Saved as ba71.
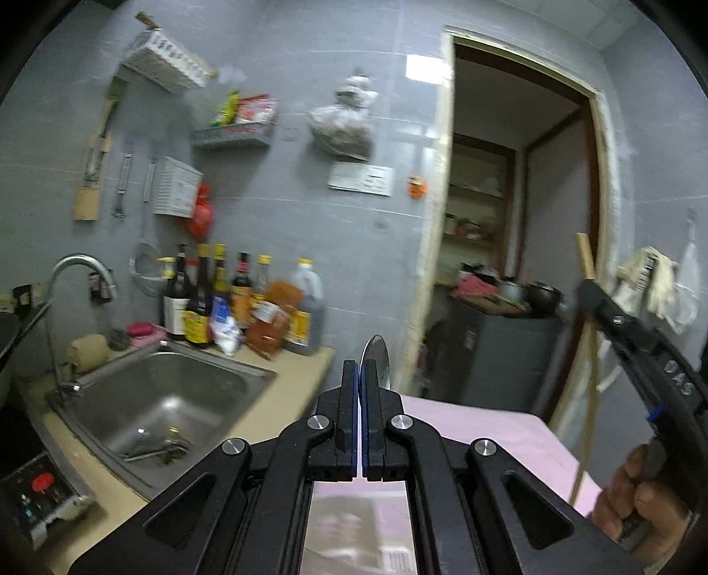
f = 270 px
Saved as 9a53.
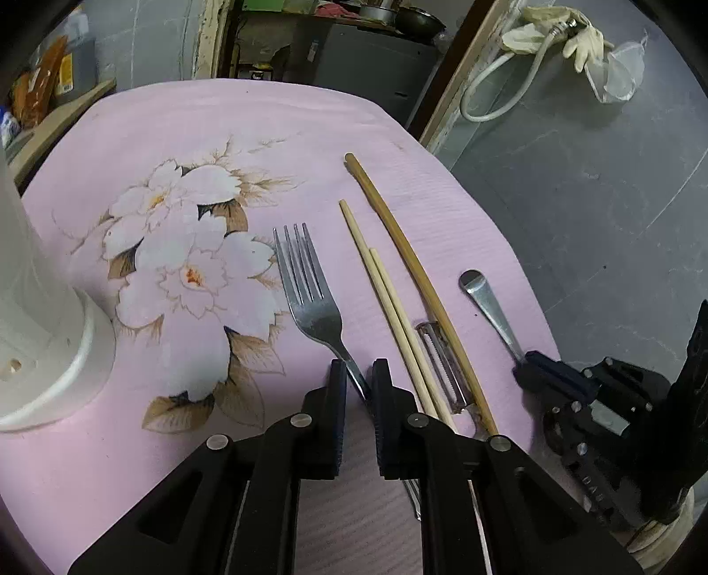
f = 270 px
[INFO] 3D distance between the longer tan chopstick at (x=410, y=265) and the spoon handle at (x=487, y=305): 59 mm
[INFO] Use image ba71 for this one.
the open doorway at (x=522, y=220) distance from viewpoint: 1682 mm
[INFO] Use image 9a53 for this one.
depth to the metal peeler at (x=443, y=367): 137 mm
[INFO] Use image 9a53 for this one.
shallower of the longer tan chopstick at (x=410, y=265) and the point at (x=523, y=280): the longer tan chopstick at (x=410, y=265)
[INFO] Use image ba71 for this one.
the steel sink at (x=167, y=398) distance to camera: 549 mm
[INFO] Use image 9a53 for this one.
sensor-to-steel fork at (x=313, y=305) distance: 138 mm
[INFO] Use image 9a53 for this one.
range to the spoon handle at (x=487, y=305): 166 mm
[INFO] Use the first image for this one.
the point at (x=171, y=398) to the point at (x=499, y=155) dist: 2460 mm
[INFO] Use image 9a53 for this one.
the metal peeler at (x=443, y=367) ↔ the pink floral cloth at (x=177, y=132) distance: 289 mm
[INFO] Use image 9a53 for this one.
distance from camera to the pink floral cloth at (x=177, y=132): 178 mm
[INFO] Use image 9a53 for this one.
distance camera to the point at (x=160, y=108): 190 mm
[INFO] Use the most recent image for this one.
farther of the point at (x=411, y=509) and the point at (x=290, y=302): the point at (x=290, y=302)
